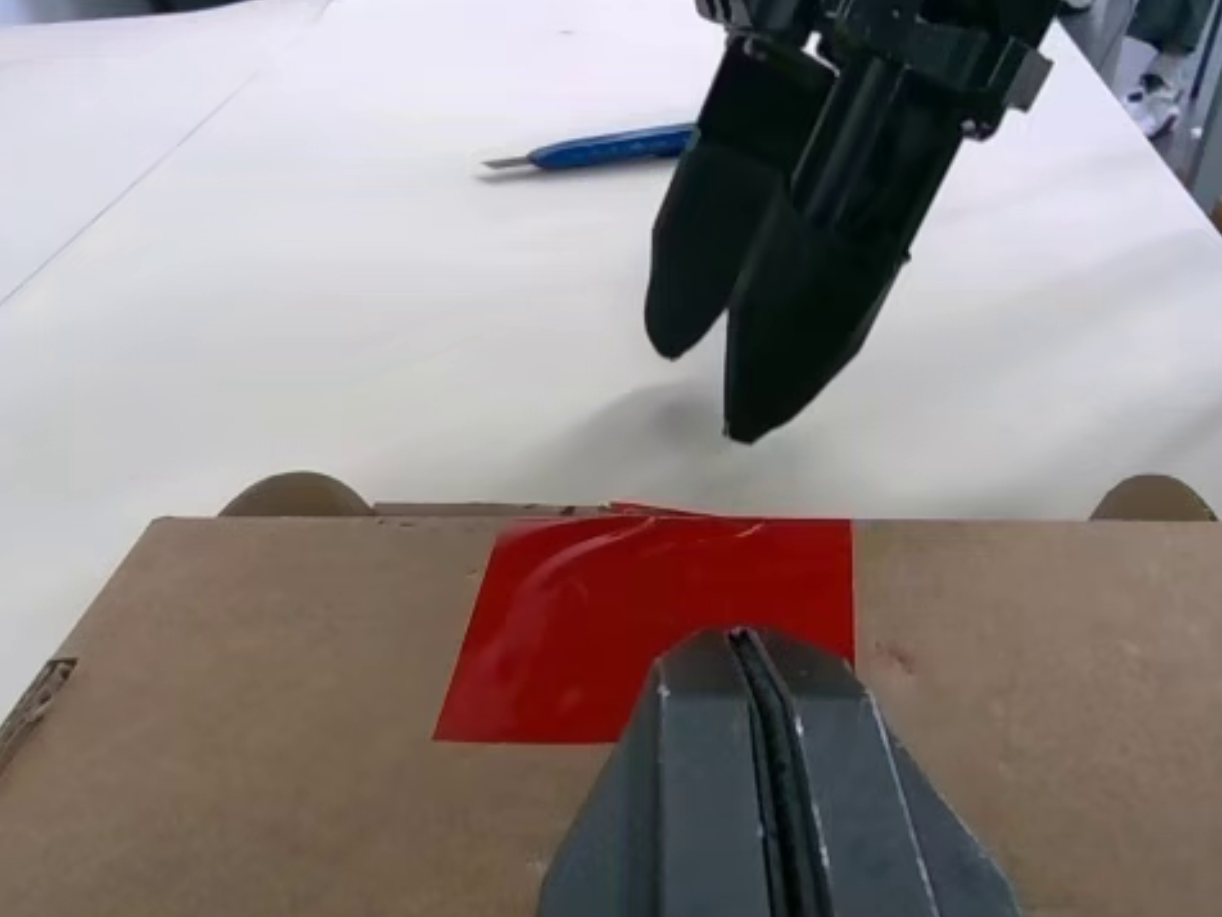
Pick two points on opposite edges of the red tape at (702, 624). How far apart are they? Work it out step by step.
Real size ≈ 4.4 cm
Edges: (468, 624), (853, 624)
Size in the image = 853 - 468 = 385 px
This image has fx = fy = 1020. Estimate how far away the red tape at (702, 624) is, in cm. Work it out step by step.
Distance = focal length × real size / size in the image = 1020 × 4.4 / 385 = 11.7 cm
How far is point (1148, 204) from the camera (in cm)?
35.3
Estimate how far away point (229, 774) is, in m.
0.104
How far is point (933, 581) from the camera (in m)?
0.121
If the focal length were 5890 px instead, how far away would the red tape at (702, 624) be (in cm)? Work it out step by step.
Distance = focal length × real size / size in the image = 5890 × 4.4 / 385 = 67.3 cm
